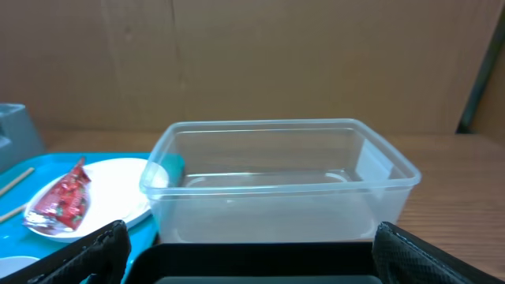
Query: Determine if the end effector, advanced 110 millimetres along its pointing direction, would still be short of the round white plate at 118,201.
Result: yes
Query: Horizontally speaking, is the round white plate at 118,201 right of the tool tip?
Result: no
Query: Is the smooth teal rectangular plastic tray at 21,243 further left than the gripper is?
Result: yes
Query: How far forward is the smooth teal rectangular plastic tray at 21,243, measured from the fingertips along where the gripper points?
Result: Approximately 16.5 centimetres.
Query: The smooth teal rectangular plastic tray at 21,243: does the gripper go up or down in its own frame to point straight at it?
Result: Down.
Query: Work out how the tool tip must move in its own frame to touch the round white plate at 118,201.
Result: Left: 20.3 centimetres / down: 17.5 centimetres / forward: 24.2 centimetres.
